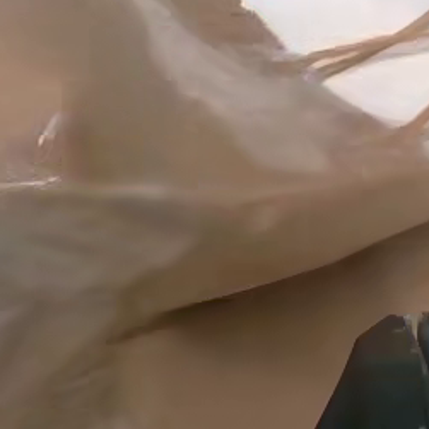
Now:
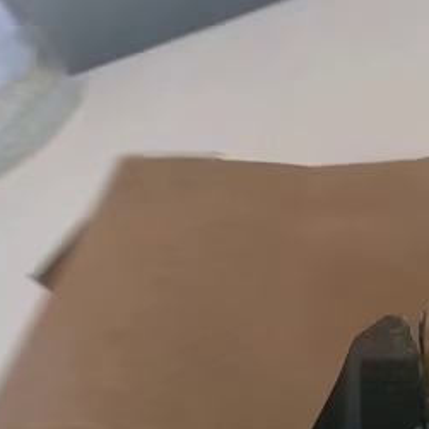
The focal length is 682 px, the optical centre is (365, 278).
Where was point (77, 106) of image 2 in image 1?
out of view
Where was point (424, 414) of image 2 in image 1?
on the gripper
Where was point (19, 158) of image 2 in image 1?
out of view
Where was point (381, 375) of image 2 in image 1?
on the gripper
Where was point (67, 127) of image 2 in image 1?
out of view
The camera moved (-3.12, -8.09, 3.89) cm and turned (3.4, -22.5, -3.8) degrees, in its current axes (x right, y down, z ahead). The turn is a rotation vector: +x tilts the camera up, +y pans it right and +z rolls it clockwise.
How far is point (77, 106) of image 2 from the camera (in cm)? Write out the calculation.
In image 1: out of view, so can't triangulate
Estimated depth: about 66.2 cm
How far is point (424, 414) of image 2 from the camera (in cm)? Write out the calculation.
In image 1: it moves with the camera, so can't triangulate
Estimated depth: about 7.0 cm
